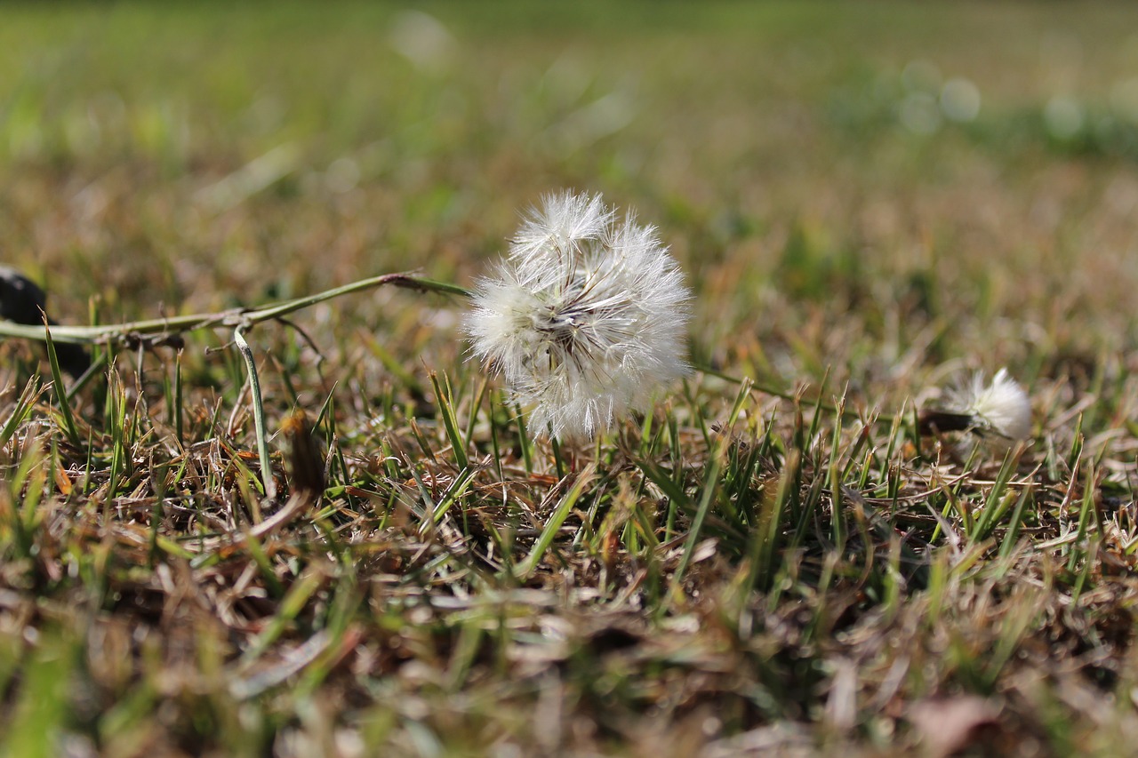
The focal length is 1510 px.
Operator: Estimate the true distance between the white dandelion puff located at (581, 315) and the curved stem located at (256, 413). Answer in centimeters.
Robot: 5
Operator: How far does the camera sit from the curved stem located at (256, 413)? Answer in centimeters.
Robot: 22
Operator: How far back from the lens is the surface at (592, 376)? Answer in centimeters.
Robot: 22
Operator: What depth does the camera see the white dandelion puff located at (581, 315) at? Answer in centimeters.
Robot: 22
Operator: Please tell me the depth of the surface at (795, 523) as seen from the camera. Answer in centimeters.
Robot: 22
